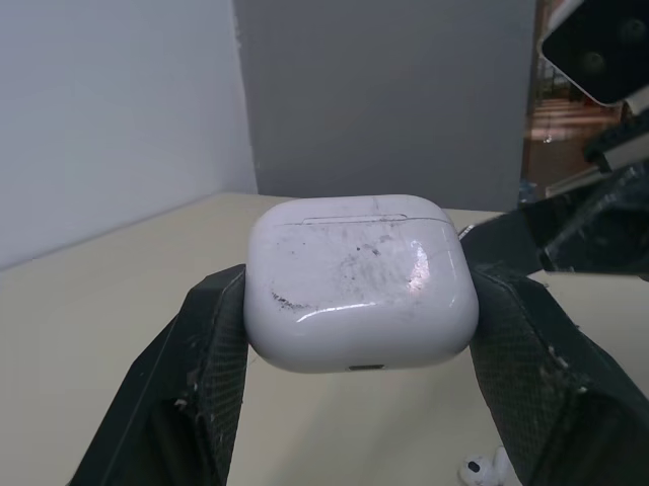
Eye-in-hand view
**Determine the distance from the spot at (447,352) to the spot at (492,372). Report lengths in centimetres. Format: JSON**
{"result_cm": 0.9}

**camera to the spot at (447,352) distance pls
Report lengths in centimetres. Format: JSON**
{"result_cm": 8.2}

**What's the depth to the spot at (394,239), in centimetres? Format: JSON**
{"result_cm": 9.3}

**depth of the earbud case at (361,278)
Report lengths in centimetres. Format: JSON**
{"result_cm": 8.5}

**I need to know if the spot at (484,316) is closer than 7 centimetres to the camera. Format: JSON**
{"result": false}

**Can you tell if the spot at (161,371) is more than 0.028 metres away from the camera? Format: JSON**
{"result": true}

